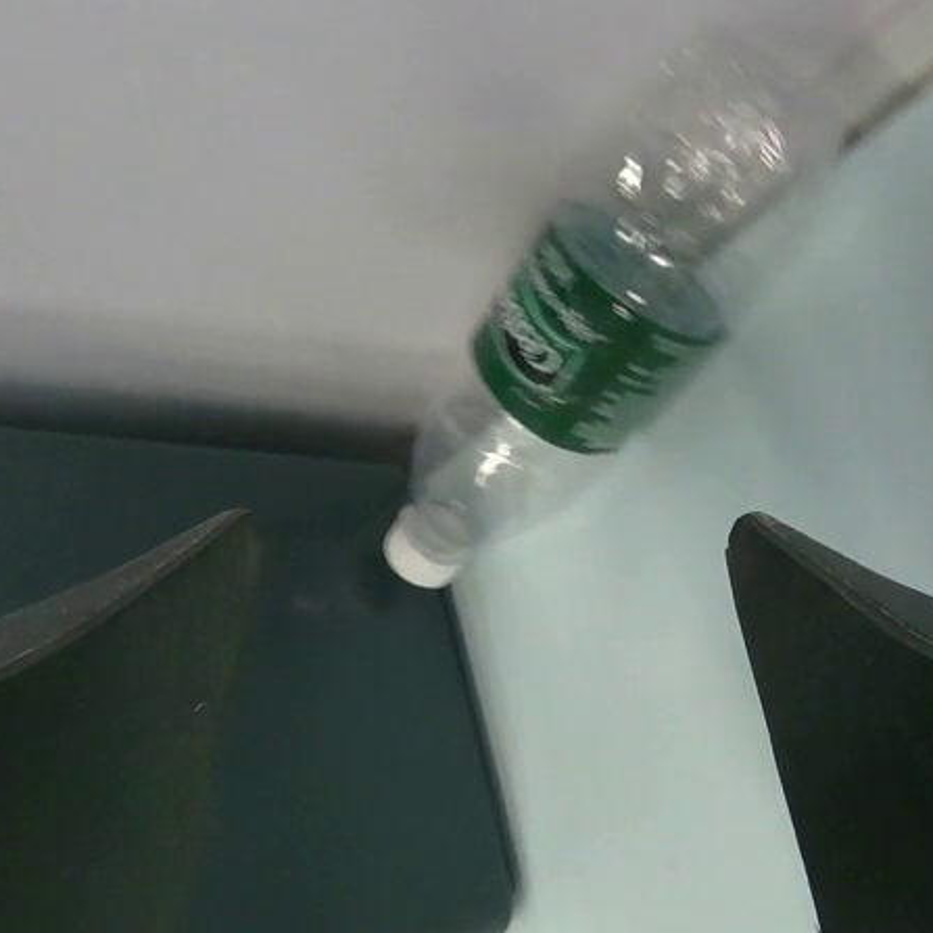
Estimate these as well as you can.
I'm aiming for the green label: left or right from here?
right

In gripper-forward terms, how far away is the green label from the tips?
0.087 metres

